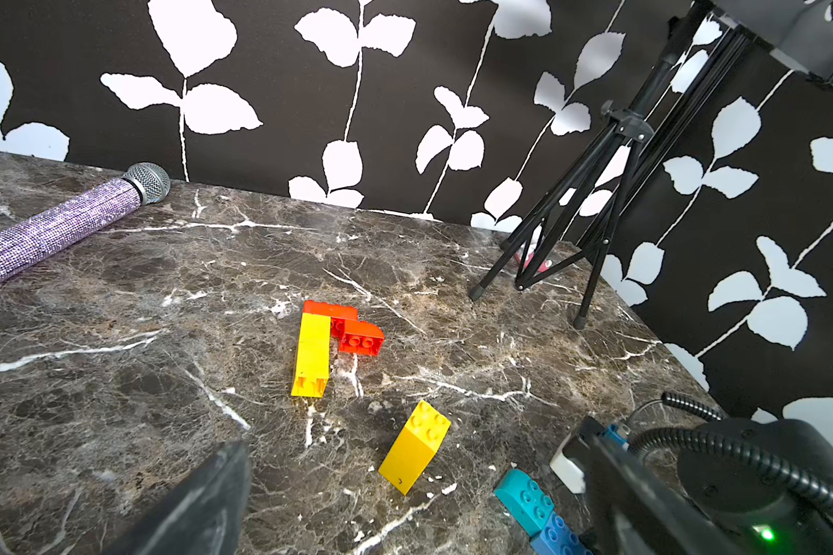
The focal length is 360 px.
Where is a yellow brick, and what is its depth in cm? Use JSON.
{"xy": [418, 442], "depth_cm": 29.4}
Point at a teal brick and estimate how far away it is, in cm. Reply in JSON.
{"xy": [529, 504], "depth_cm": 34.3}
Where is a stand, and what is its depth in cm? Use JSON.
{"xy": [625, 130], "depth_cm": 48.3}
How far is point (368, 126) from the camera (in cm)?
62.1
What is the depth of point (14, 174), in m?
0.445
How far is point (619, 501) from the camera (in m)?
0.080
